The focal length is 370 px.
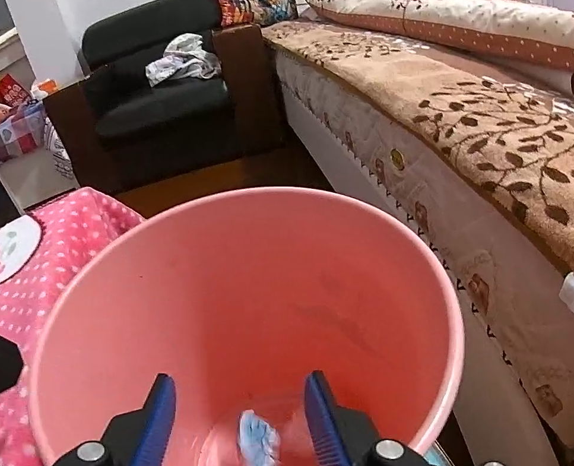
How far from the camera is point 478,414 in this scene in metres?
0.42

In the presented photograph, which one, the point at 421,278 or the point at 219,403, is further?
the point at 219,403

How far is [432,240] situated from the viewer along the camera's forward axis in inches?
19.78

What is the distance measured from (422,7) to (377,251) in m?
0.79

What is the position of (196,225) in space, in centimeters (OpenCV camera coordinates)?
(-6.5, -0.6, 25.9)

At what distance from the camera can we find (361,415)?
90 mm

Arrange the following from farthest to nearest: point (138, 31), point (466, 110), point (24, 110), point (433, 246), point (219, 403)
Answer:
point (138, 31) > point (24, 110) > point (433, 246) > point (466, 110) > point (219, 403)

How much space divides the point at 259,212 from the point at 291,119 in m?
1.24

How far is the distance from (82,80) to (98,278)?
1.39 m

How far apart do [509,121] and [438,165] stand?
11.5 cm

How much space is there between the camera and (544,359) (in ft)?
0.91

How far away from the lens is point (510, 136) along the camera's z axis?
0.34 m

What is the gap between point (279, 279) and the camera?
29.0 cm

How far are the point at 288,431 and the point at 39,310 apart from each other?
0.23 meters

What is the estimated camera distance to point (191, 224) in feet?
0.84

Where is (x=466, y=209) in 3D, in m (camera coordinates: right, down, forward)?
(0.211, -0.034, 0.394)

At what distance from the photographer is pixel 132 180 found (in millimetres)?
1469

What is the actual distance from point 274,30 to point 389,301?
5.006 ft

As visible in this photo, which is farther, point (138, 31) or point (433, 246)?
point (138, 31)

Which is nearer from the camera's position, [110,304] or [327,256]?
[110,304]

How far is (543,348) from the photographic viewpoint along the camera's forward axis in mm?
279

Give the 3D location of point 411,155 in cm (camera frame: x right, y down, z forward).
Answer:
(18.4, -11.8, 51.0)

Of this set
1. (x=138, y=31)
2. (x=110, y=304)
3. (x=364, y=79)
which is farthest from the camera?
(x=138, y=31)
